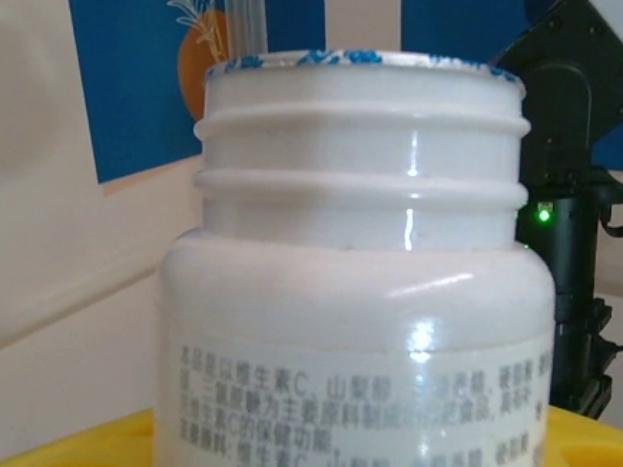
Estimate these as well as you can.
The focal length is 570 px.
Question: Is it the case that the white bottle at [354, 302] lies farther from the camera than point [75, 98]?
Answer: no

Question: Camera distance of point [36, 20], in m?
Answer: 0.563

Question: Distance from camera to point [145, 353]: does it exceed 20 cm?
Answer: yes

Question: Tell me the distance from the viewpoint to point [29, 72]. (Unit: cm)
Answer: 56.5

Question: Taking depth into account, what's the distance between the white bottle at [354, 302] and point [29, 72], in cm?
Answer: 61.6

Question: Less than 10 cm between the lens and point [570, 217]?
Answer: no

